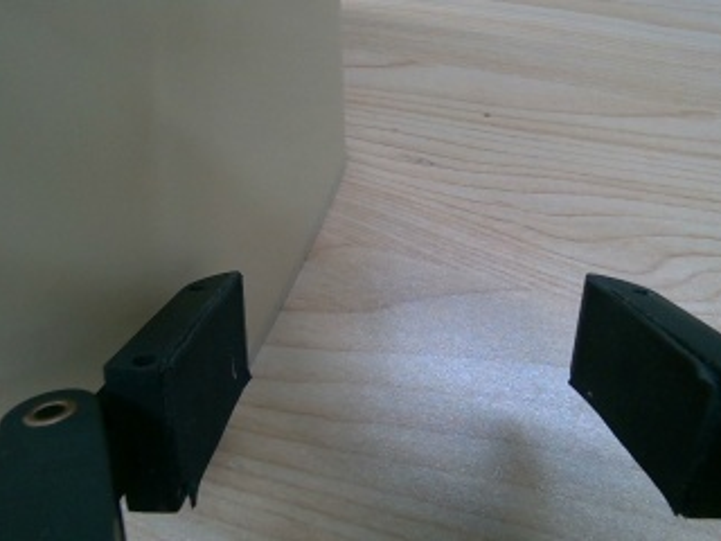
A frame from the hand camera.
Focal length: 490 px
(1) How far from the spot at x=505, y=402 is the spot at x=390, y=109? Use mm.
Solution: I'd say 118 mm.
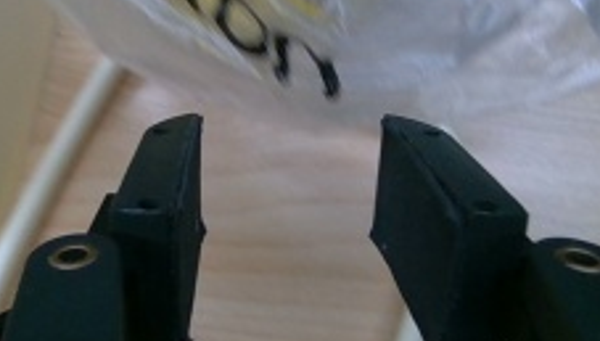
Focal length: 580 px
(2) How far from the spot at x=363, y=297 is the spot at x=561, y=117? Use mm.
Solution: I'd say 108 mm.
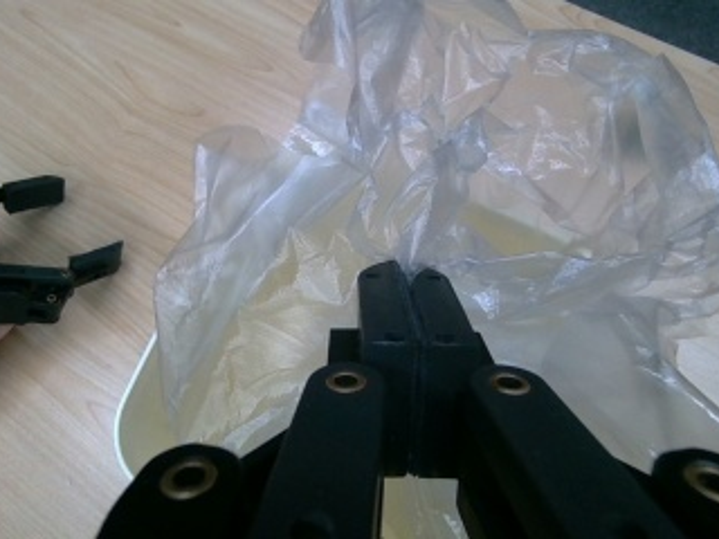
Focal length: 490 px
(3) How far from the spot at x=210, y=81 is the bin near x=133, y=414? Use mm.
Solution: I'd say 263 mm.
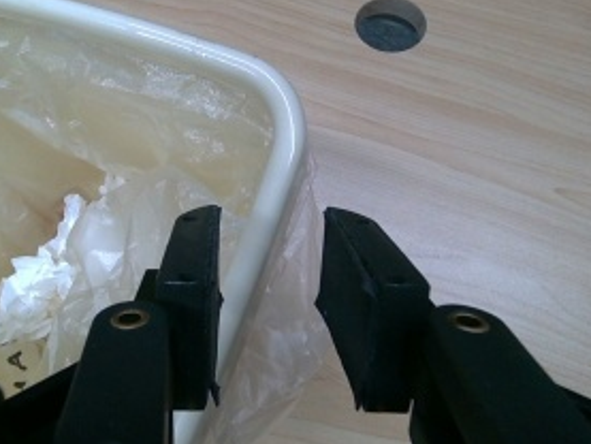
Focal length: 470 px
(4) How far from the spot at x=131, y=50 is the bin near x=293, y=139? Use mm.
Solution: I'd say 68 mm.
